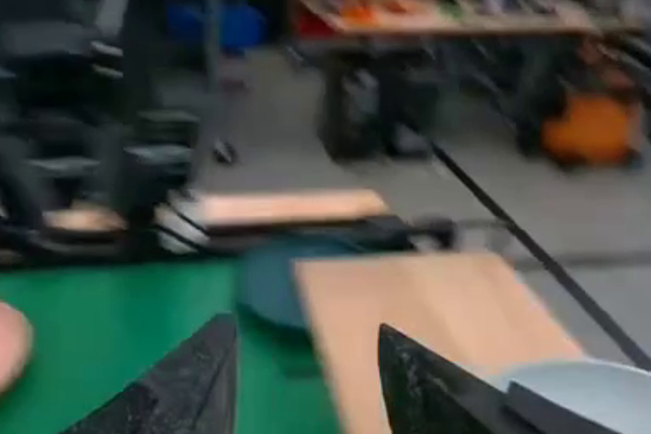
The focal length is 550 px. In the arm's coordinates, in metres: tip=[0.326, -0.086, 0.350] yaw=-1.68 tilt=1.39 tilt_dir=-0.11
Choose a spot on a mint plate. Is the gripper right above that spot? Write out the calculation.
Mint plate: at (650, 406)
Spot straight below the gripper: below the picture
Gap right in the picture ≈ 0.202 m
Gap up in the picture ≈ 0.116 m
Picture right, in the arm's axes = (cos(yaw), sin(yaw)) = (cos(-1.68), sin(-1.68)) = (-0.109, -0.994)
Picture up, in the arm's axes = (-sin(yaw), cos(yaw)) = (0.994, -0.109)
Move = gap right · picture right + gap up · picture up = 0.202 · (-0.109, -0.994) + 0.116 · (0.994, -0.109) = (0.093, -0.213) m
Goal = tip + move = (0.326, -0.086) + (0.093, -0.213) = (0.419, -0.299) m
Distance to move = √(0.093² + (-0.213)²) = 0.232 m
Lined up (within 0.02 m)? 0.232 ≥ 0.02, so no
